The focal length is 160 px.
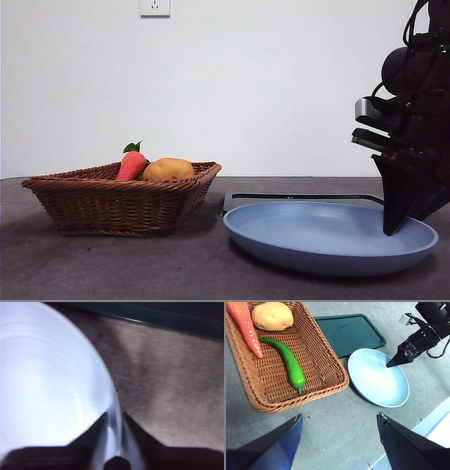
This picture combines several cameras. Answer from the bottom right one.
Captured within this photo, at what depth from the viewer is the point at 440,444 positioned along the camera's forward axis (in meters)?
0.44

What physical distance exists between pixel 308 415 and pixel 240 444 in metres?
0.12

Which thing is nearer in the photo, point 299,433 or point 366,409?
point 299,433

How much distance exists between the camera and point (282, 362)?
36.2cm

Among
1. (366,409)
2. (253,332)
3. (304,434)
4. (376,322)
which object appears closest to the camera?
(304,434)

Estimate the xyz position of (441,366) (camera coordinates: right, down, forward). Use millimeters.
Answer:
(413, -80, 653)

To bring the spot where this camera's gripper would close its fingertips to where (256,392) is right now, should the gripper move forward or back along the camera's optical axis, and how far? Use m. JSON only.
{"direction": "forward", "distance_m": 0.117}

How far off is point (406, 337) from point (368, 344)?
230 millimetres

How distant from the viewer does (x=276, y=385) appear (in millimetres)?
330

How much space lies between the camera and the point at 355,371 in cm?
44.8

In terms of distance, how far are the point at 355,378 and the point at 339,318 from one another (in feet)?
0.79

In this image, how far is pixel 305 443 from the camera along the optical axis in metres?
0.30

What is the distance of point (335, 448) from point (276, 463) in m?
0.25

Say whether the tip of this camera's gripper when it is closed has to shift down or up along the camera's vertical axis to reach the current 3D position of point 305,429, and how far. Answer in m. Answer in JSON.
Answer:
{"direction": "down", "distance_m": 0.059}

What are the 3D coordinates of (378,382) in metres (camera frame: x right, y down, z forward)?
(0.109, -0.011, 0.461)

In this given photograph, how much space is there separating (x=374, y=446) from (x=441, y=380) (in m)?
0.42

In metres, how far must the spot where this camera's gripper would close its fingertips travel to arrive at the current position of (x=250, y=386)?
0.19

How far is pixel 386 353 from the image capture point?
0.55 meters

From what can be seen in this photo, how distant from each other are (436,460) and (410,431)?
3.2 cm

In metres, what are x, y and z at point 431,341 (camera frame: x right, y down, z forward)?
(0.214, -0.105, 0.375)

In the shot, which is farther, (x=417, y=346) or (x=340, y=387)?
(x=417, y=346)

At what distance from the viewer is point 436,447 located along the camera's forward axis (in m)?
0.07

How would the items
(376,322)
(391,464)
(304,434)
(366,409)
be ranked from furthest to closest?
(376,322)
(366,409)
(304,434)
(391,464)

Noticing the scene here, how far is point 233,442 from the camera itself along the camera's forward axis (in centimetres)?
26.0

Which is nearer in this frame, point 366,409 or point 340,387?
point 340,387

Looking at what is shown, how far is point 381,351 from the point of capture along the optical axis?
0.55 metres

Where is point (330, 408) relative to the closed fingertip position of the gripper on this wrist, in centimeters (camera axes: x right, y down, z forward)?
(-2.2, 2.3, 22.8)
